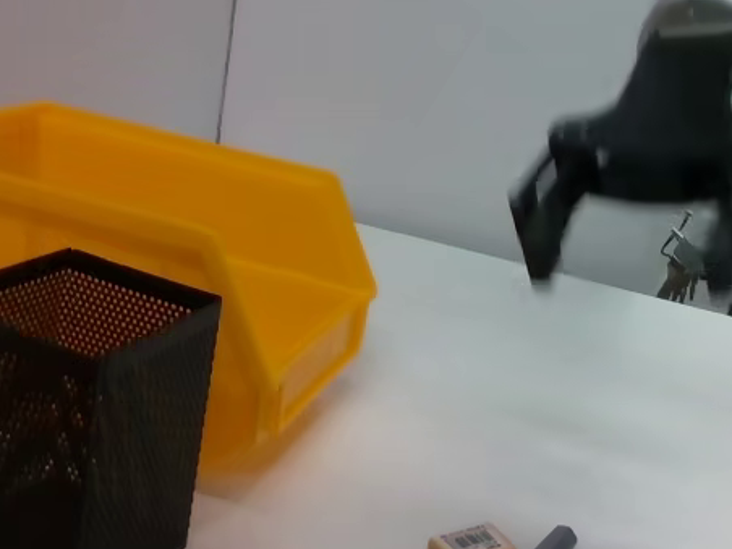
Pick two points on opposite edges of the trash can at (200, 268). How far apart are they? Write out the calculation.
Actual span ≈ 23.4 cm
Edges: (16, 107), (328, 381)
Apparent span = √((328 − 16)² + (381 − 107)²) = 415 px
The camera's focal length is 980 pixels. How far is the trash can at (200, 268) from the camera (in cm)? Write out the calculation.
Distance from the camera = focal length × actual span ÷ apparent span = 980 × 23.4 ÷ 415 = 55.3 cm
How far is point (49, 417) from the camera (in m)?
0.317
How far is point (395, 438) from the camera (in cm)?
51.9
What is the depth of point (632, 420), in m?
0.591
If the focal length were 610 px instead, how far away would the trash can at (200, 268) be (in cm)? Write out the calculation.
Distance from the camera = focal length × actual span ÷ apparent span = 610 × 23.4 ÷ 415 = 34.4 cm
